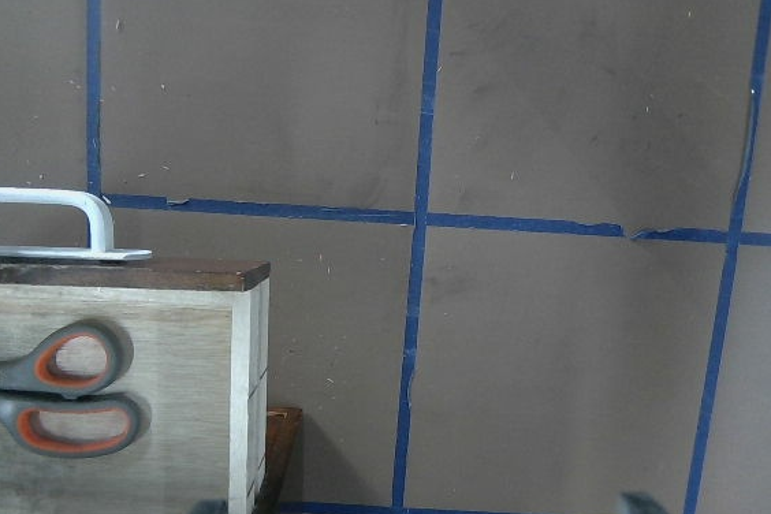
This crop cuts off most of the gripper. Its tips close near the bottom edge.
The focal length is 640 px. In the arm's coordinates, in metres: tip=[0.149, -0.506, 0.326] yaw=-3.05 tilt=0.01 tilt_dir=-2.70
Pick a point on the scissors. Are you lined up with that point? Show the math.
Scissors: pixel (44, 402)
Spot straight below the gripper: (386, 315)
Gap right in the picture ≈ -0.176 m
Gap up in the picture ≈ -0.014 m
Picture right, in the arm's axes = (cos(yaw), sin(yaw)) = (cos(-3.05), sin(-3.05)) = (-0.996, -0.091)
Picture up, in the arm's axes = (-sin(yaw), cos(yaw)) = (0.091, -0.996)
Move = gap right × picture right + gap up × picture up = -0.176 × (-0.996, -0.091) + (-0.014) × (0.091, -0.996) = (0.174, 0.030) m
Target = tip + move = (0.149, -0.506) + (0.174, 0.030) = (0.323, -0.476) m
Distance to move = √(0.174² + 0.030²) = 0.177 m
Lined up (within 0.02 m)? 0.177 ≥ 0.02, so no
